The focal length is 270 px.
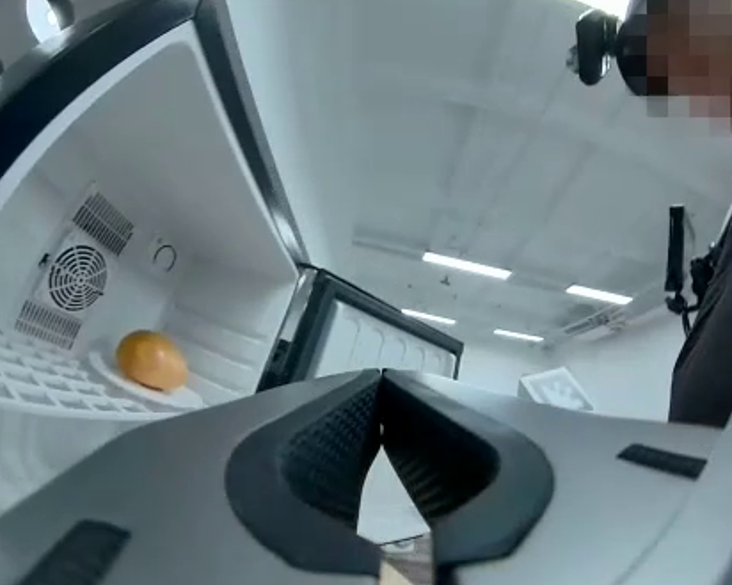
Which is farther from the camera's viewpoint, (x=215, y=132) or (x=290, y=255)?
(x=290, y=255)

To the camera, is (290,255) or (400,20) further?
(400,20)

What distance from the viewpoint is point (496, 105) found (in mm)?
1990

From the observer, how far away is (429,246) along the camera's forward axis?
436.5 centimetres

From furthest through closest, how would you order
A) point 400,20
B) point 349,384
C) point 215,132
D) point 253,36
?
point 400,20, point 253,36, point 215,132, point 349,384

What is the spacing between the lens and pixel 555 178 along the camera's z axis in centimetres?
248.4

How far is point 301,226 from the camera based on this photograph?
2.329 meters

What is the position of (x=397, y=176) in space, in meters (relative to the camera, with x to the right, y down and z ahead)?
(0.395, -1.463, 3.173)

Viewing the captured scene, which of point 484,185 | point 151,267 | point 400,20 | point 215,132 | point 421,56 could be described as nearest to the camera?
point 215,132

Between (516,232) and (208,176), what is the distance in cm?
404.8

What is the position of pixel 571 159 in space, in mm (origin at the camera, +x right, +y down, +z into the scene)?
(2222, -1340, 2184)

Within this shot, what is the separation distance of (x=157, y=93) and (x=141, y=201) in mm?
231

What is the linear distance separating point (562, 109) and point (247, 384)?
302.3cm

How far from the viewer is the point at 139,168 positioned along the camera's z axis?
225mm

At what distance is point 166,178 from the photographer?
0.785 ft

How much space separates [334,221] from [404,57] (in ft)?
6.709

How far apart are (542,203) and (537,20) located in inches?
86.06

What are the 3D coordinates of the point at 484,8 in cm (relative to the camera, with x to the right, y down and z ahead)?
(91.6, -214.4, 122.7)

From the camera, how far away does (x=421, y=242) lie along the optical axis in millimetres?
4334

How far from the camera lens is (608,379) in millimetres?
4299

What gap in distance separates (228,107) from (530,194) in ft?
11.695

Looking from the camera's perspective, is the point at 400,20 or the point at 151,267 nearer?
the point at 151,267

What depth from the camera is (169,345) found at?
0.316 metres
